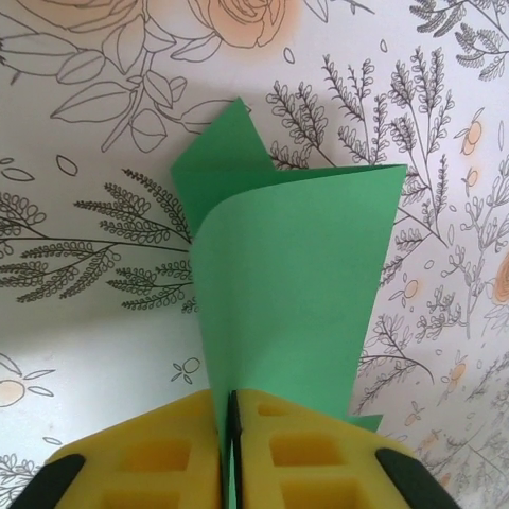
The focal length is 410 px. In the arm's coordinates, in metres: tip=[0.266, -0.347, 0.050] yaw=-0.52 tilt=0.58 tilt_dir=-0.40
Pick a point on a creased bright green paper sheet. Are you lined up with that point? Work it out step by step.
Creased bright green paper sheet: at (288, 249)
Spot straight below the gripper: (164, 336)
Offset right in the image ≈ 0.027 m
Offset up in the image ≈ 0.028 m
Image right, in the arm's axes = (cos(yaw), sin(yaw)) = (cos(-0.52), sin(-0.52)) = (0.868, -0.497)
Image up, in the arm's axes = (-sin(yaw), cos(yaw)) = (0.497, 0.868)
Move = offset right × image right + offset up × image up = 0.027 × (0.868, -0.497) + 0.028 × (0.497, 0.868) = (0.037, 0.011) m
Target = tip + move = (0.266, -0.347) + (0.037, 0.011) = (0.303, -0.336) m
Length of the move = √(0.037² + 0.011²) = 0.039 m
Lined up (within 0.02 m)? 0.039 ≥ 0.02, so no
